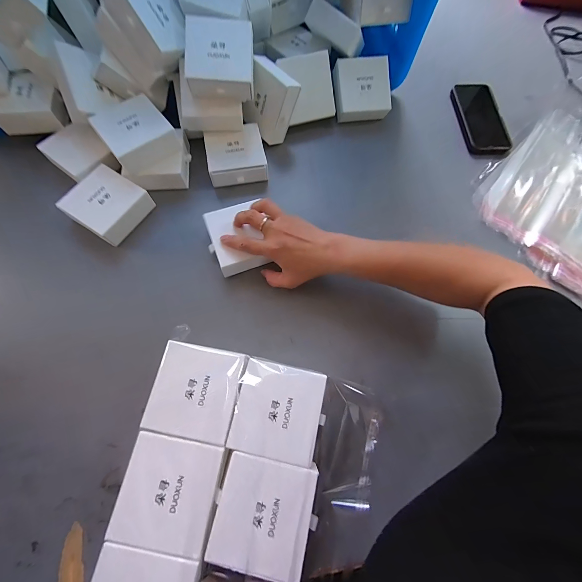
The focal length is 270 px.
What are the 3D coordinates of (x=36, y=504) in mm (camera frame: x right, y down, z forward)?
(-293, 246, 313)

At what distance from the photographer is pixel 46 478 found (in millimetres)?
323

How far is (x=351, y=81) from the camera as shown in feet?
1.61

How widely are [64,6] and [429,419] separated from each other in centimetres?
78.4

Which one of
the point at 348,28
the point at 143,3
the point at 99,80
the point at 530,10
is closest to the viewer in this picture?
the point at 143,3

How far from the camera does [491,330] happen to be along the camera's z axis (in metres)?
0.28

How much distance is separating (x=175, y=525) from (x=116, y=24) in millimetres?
610

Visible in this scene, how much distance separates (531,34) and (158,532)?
3.800ft

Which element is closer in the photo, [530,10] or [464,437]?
[464,437]

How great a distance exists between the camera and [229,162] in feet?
1.44

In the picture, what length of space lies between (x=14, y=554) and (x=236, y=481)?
0.890 feet

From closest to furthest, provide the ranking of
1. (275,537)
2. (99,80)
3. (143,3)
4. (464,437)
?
(275,537) < (464,437) < (143,3) < (99,80)

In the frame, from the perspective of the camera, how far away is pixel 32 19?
1.185ft

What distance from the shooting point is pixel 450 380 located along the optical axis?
14.88 inches

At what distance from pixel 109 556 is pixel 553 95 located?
3.340 ft

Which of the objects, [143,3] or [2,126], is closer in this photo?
[143,3]

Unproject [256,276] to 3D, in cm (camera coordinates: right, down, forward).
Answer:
(-5.2, -2.1, 40.9)

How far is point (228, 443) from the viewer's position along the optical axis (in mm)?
280

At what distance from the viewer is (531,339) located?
0.26m

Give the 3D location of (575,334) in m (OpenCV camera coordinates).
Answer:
(0.248, 0.038, 0.238)

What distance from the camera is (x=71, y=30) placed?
41.9 cm

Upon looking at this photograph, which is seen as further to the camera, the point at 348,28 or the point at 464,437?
the point at 348,28

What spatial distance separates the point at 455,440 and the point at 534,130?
0.60m
